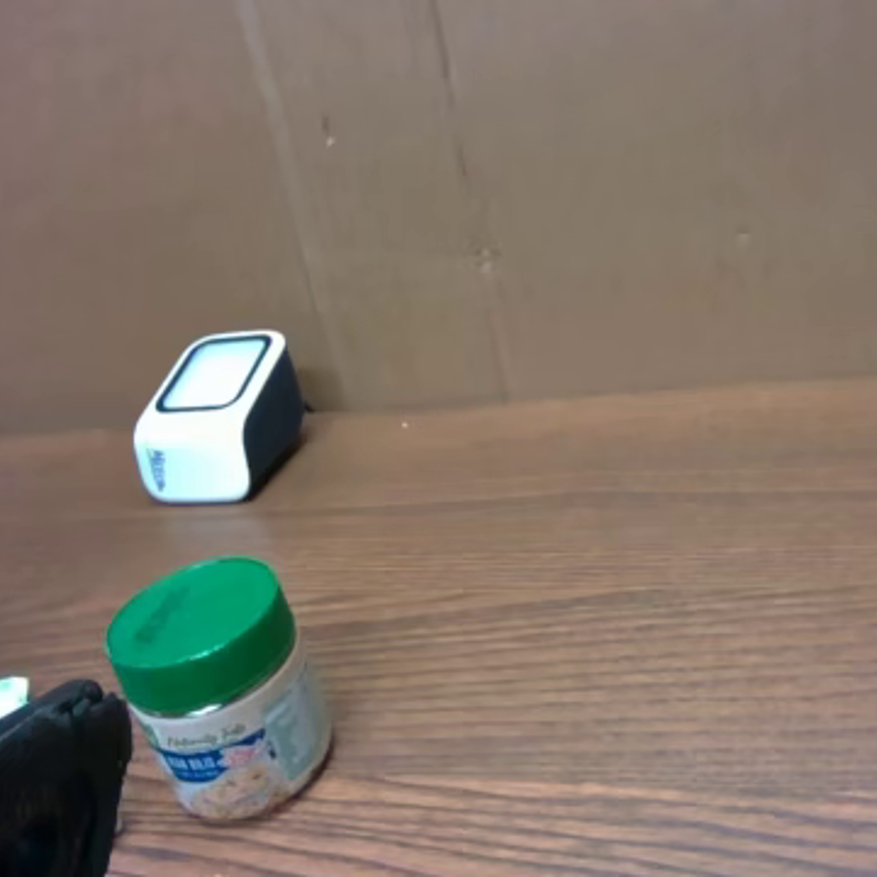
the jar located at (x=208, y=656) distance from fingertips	0.221 m
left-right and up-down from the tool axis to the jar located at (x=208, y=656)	left: 0.116 m, then down: 0.116 m
